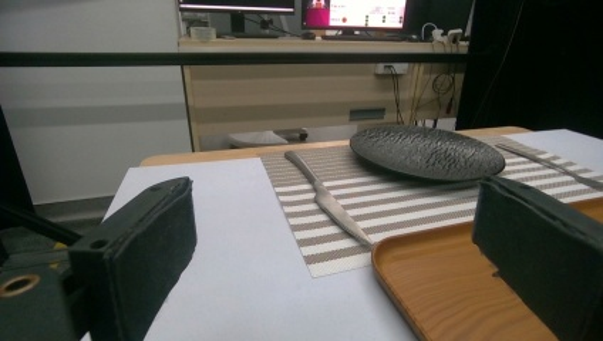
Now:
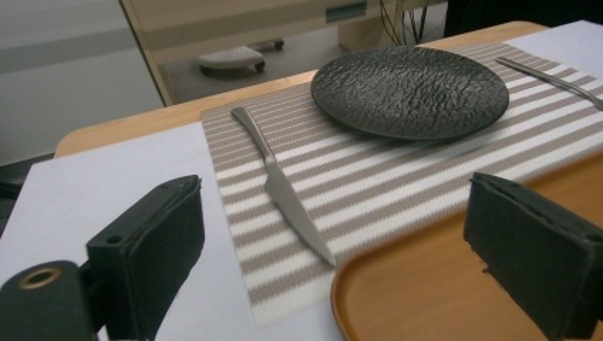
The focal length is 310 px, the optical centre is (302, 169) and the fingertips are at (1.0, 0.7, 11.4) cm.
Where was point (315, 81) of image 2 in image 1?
[352, 140]
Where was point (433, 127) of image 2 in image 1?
[446, 175]
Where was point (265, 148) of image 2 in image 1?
[313, 177]
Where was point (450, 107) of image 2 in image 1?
[459, 166]
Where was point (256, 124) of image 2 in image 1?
[305, 163]
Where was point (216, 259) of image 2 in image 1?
[277, 236]
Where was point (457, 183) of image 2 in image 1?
[466, 213]
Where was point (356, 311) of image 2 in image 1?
[390, 274]
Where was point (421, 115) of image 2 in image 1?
[436, 169]
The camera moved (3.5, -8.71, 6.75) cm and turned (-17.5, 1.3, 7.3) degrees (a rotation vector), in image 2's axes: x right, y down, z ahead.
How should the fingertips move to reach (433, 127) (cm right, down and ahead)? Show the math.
In image 1: (446, 175)
Lens distortion: small
Without the rotation = (446, 175) rotated by (17.5, -1.3, -7.3) degrees = (438, 59)
Parallax in y = 59 - 127 = -68 px
Pixels from centre = 59 - 169 = -110 px
Depth = (focal length * move down - pixels from centre * move ahead) / parallax = (310 * (-8.71) - (-110) * 6.75) / (-68) = (-2700.1 - (-742.5)) / (-68) = -1957.6 / (-68) = 28.8 cm
Right of the camera = (x - centre x) * depth / focal length = (433 - 302) * 28.8 / 310 = 12.2 cm
Down from the camera = (y - centre y) * depth / focal length = (127 - 169) * 28.8 / 310 = -3.9 cm
From the fingertips = (right, down, depth) - fingertips = (12.2, -3.9, 28.8) - (1.0, 0.7, 11.4) = (11.2, -4.6, 17.4) cm
Between the fingers? no
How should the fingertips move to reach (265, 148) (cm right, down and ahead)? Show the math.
In image 1: (313, 177)
Lens distortion: small
Without the rotation = (313, 177) rotated by (17.5, -1.3, -7.3) degrees = (301, 79)
Parallax in y = 79 - 148 = -69 px
Pixels from centre = 79 - 169 = -90 px
Depth = (focal length * move down - pixels from centre * move ahead) / parallax = (310 * (-8.71) - (-90) * 6.75) / (-69) = (-2700.1 - (-607.5)) / (-69) = -2092.6 / (-69) = 30.3 cm
Right of the camera = (x - centre x) * depth / focal length = (265 - 302) * 30.3 / 310 = -3.6 cm
Down from the camera = (y - centre y) * depth / focal length = (148 - 169) * 30.3 / 310 = -2.1 cm
From the fingertips = (right, down, depth) - fingertips = (-3.6, -2.1, 30.3) - (1.0, 0.7, 11.4) = (-4.6, -2.8, 18.9) cm
Between the fingers? no
